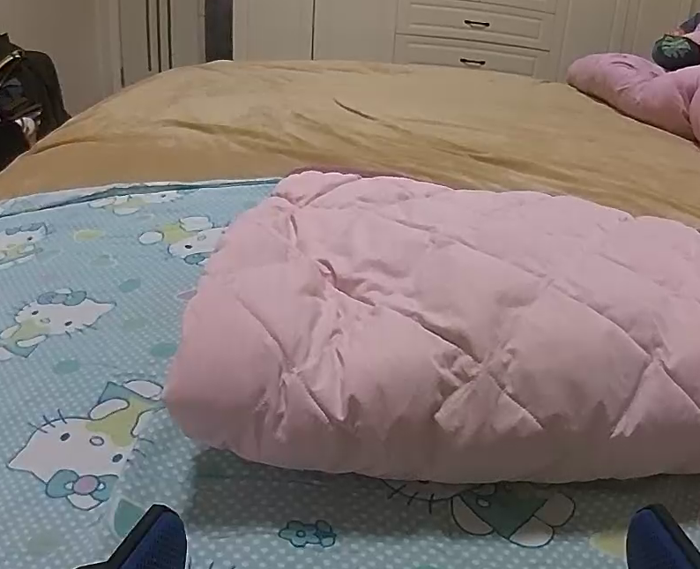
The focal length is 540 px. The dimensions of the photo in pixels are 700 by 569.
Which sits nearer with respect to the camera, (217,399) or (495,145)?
(217,399)

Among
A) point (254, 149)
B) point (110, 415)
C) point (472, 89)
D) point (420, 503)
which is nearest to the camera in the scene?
point (420, 503)

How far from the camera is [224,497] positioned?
283 mm

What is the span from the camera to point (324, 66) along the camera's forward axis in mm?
1597

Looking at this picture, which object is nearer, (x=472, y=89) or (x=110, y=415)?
(x=110, y=415)

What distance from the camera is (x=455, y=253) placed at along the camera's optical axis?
326 mm

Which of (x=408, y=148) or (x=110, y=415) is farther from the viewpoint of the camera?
(x=408, y=148)

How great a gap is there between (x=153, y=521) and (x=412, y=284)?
0.754 feet

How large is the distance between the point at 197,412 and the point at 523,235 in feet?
0.757

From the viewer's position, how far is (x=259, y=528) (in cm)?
26.5

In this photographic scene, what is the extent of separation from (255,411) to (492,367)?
0.390 ft

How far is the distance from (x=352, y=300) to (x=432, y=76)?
4.573 ft

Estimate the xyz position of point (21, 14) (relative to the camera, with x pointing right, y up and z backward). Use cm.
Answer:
(-159.6, 135.8, -204.8)

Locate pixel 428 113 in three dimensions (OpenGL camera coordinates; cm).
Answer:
(15.7, 36.1, -109.5)

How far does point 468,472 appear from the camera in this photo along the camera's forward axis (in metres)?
0.265

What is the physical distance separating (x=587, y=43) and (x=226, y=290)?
9.262 ft

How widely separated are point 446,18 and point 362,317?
2562 mm

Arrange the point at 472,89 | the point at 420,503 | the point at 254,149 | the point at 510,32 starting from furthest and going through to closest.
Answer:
the point at 510,32 → the point at 472,89 → the point at 254,149 → the point at 420,503

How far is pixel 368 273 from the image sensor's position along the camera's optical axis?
1.068 feet

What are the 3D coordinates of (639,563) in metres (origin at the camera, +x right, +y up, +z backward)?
(0.065, -0.061, -0.098)

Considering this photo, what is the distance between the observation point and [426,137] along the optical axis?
0.897m

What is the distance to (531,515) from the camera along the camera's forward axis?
0.906 feet

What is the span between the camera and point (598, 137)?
43.27 inches
